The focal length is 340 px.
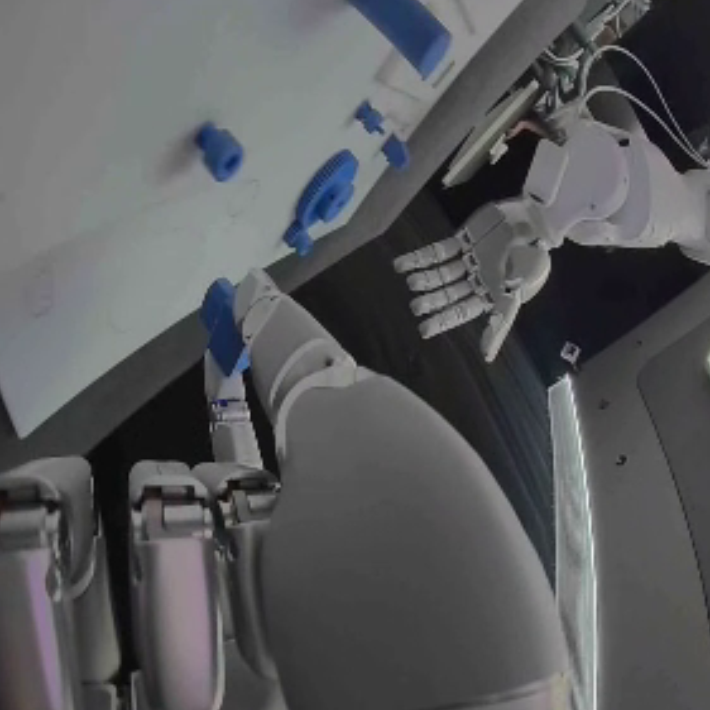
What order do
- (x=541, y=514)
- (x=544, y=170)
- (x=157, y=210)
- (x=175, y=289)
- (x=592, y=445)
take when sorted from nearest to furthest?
(x=157, y=210), (x=175, y=289), (x=544, y=170), (x=541, y=514), (x=592, y=445)

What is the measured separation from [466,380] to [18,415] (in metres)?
1.587

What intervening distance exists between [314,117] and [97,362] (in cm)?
16.5

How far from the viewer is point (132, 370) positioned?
0.218 meters

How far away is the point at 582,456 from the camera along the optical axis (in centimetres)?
228.5

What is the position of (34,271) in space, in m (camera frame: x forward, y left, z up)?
(0.085, 0.109, 0.029)

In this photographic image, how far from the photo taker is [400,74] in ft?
0.676

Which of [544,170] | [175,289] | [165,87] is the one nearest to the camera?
[165,87]

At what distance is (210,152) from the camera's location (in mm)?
102

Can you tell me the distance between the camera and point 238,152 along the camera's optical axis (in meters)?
0.105

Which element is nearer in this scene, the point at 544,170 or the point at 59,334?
the point at 59,334

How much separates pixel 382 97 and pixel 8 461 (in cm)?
31.5

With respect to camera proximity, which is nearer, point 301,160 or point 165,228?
point 165,228

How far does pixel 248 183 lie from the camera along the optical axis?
0.176m

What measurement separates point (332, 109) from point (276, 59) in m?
0.085

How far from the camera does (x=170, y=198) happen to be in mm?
113

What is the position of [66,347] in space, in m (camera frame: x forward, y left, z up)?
(0.127, 0.137, 0.009)

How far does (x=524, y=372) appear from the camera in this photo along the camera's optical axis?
2633mm

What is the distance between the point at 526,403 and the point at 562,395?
107.1 centimetres

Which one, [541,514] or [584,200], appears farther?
[541,514]

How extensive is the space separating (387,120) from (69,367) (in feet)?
0.914

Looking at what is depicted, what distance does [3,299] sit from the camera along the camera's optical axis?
0.251 ft

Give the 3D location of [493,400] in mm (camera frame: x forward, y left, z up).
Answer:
(1738, -739, -173)
